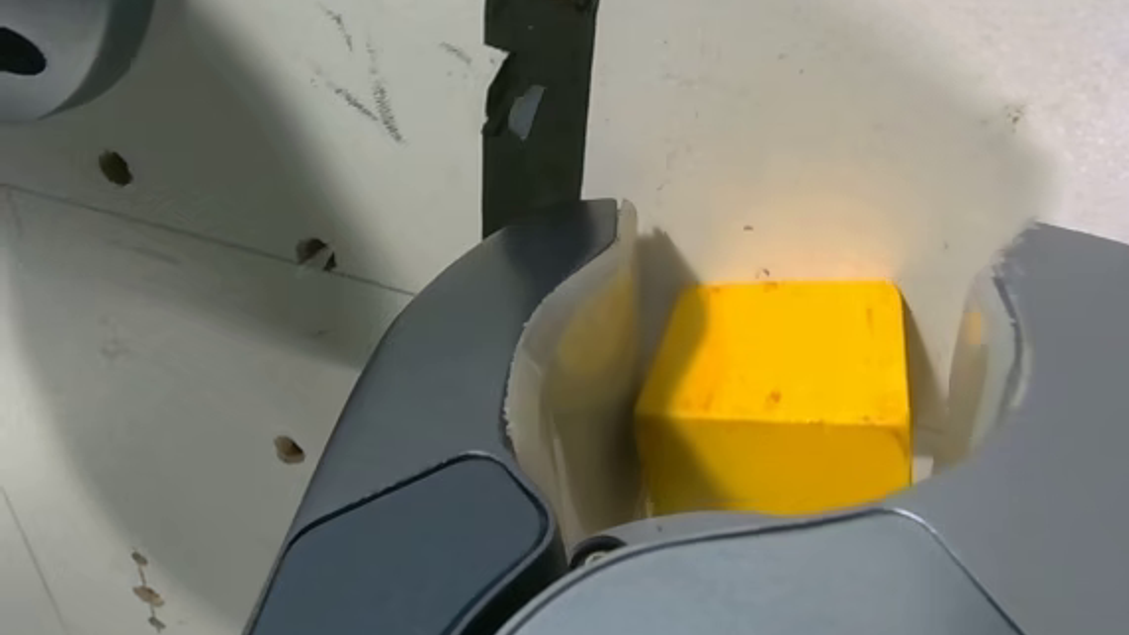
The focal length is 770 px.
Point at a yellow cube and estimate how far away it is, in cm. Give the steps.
Location: (776, 394)
Endpoints: (638, 402), (905, 395)
Size in the image = sqrt((905 - 638)^2 + (402 - 395)^2) = 267 px
Real size: about 3.9 cm
Distance from the camera = focal length * real size / size in the image = 770 * 3.9 / 267 = 11.2 cm
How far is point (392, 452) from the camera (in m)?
0.08
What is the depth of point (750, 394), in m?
0.12
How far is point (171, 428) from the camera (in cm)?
21.8
